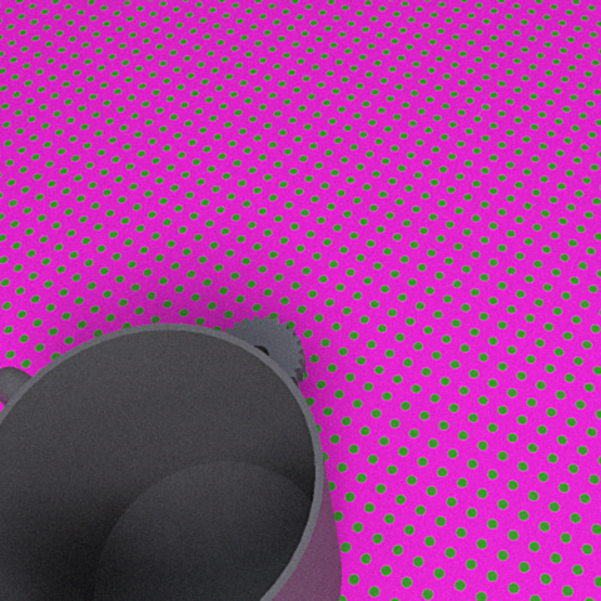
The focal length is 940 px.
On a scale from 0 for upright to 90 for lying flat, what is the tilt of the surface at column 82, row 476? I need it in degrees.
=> 1
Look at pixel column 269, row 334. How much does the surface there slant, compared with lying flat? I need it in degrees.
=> 0
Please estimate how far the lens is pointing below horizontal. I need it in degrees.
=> 59
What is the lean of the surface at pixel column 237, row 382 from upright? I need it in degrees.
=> 1
